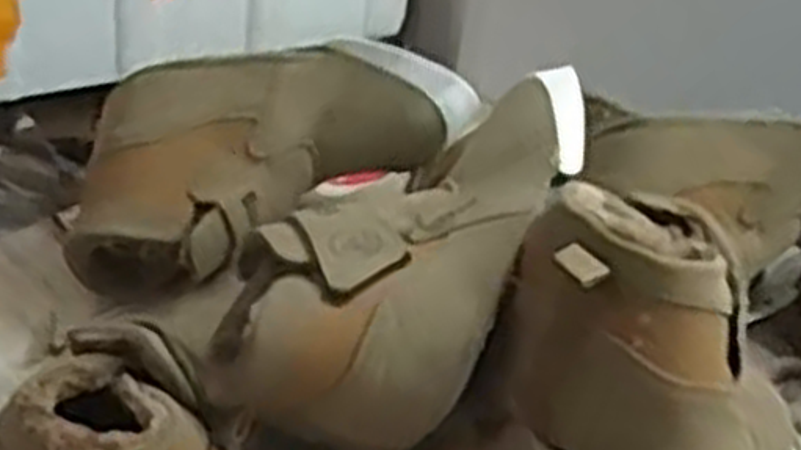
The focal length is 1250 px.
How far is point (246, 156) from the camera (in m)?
0.75
